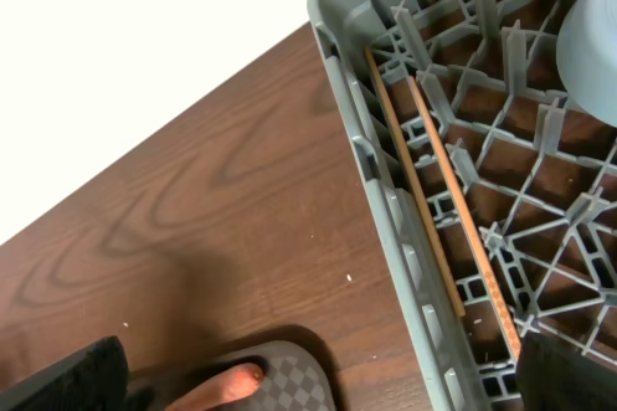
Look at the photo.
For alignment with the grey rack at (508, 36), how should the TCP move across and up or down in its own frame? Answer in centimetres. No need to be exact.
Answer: right by 11 centimetres, then up by 7 centimetres
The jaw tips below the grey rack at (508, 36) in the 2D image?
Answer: yes
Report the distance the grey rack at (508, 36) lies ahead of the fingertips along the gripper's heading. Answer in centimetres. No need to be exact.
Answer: 19 centimetres
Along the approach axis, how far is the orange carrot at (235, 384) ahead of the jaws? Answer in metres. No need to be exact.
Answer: 0.20 metres
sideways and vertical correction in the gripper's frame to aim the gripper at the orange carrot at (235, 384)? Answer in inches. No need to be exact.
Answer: left by 3 inches, then down by 8 inches
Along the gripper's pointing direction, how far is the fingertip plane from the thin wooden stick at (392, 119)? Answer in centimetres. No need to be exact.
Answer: 27 centimetres
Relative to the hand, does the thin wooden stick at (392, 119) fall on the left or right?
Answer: right
